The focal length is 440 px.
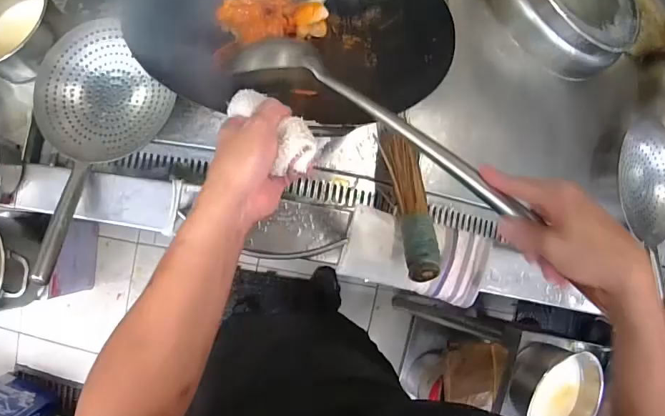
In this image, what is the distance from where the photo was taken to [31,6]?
555 mm

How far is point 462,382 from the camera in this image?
3.255 feet

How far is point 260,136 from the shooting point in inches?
14.32

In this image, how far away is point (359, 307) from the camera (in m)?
1.451

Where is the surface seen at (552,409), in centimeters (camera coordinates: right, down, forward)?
(40.6, 32.2, 64.1)

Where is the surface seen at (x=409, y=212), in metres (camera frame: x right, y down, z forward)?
(0.115, 0.005, 0.650)

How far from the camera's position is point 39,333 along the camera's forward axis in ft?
4.183

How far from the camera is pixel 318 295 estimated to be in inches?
54.76

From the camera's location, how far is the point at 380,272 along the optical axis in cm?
64.5

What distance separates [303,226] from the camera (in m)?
0.649

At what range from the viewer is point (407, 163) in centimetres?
67.7

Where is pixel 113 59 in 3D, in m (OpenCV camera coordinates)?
(-0.345, -0.258, 0.637)
